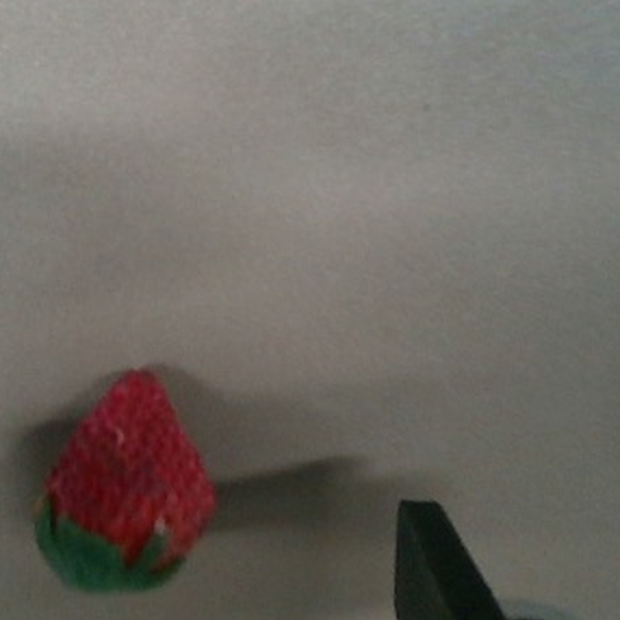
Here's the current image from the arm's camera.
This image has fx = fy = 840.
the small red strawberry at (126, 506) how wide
The small red strawberry at (126, 506) has a width of 3.0cm.
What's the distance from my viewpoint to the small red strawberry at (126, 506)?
From where the picture was taken, the small red strawberry at (126, 506) is about 14.8cm away.
